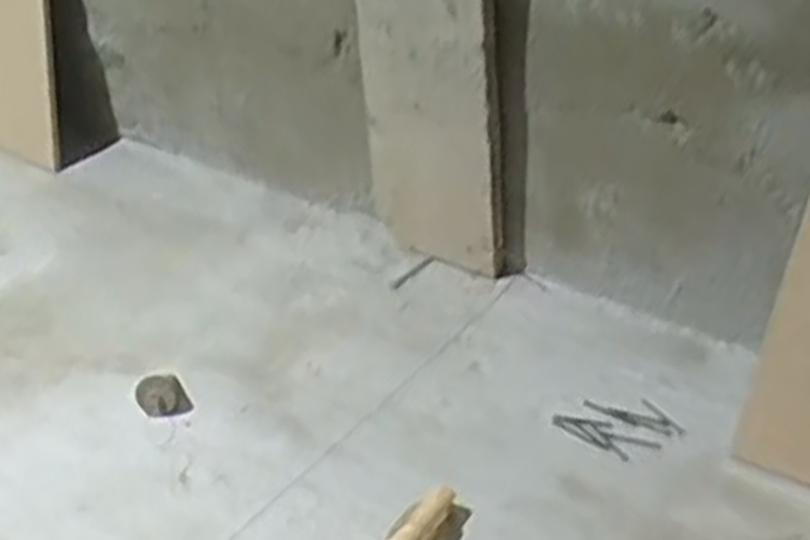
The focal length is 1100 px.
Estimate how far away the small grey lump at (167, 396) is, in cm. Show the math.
Edges: (135, 401), (192, 401)
Actual size ≈ 5.2 cm
Size in the image = 192 - 135 = 57 px
Depth = focal length * actual size / size in the image = 1100 * 5.2 / 57 = 100.4 cm
